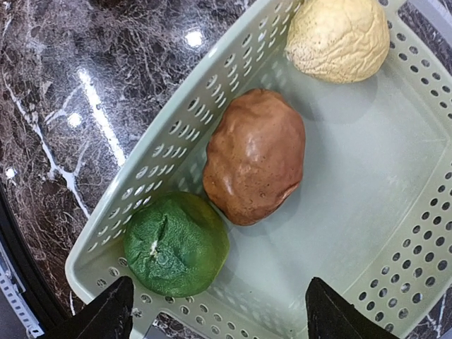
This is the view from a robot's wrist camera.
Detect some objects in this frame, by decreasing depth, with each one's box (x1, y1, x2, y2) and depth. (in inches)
1. light green plastic basket: [66, 0, 452, 339], 7.0 in
2. green round fruit: [124, 192, 230, 297], 5.4 in
3. brown lumpy object: [203, 89, 306, 226], 5.0 in
4. pale yellow round object: [285, 0, 390, 83], 4.5 in

